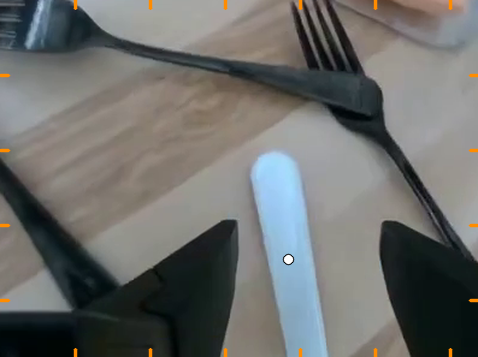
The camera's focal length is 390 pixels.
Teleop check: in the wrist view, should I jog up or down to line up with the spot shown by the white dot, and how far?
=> Moving 2.3 centimeters down aligns it.
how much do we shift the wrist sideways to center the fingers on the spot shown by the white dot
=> Estimate: 0.5 centimeters left.
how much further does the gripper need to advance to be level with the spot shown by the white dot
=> Looks like 2.5 centimeters.
